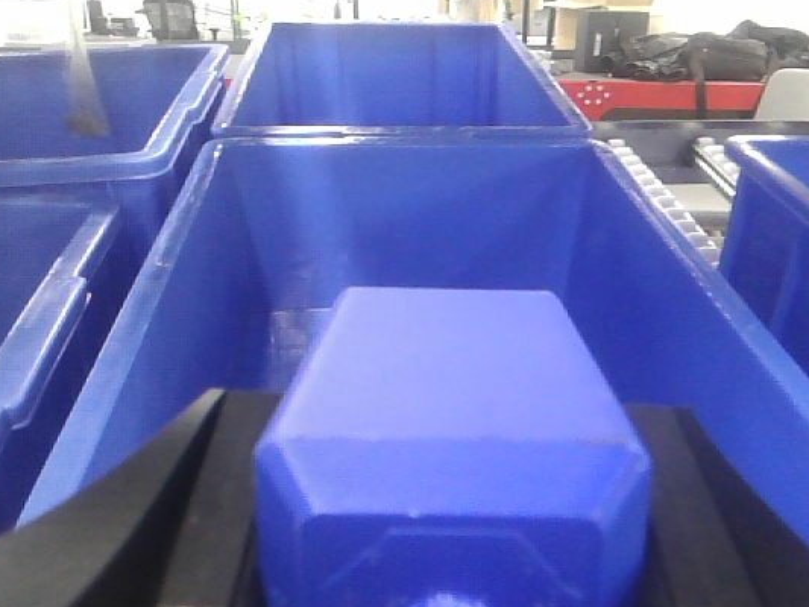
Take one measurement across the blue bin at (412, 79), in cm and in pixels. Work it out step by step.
Actual size ≈ 34.4 cm
Opposite edges: (234, 79), (551, 79)
Size in pixels = 551 - 234 = 317 px
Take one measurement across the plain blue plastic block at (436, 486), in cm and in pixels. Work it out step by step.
Actual size ≈ 4.0 cm
Opposite edges: (258, 485), (647, 489)
Size in pixels = √((647 - 258)² + (489 - 485)²) = 389 px
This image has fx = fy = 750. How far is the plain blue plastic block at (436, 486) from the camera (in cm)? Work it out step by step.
Distance from the camera = focal length × actual size / size in pixels = 750 × 4.0 / 389 = 7.7 cm
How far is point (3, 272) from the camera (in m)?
0.55
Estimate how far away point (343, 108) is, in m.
1.07
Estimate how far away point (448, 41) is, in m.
1.07
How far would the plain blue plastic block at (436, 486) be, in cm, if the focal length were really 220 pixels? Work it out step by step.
Distance from the camera = focal length × actual size / size in pixels = 220 × 4.0 / 389 = 2.3 cm
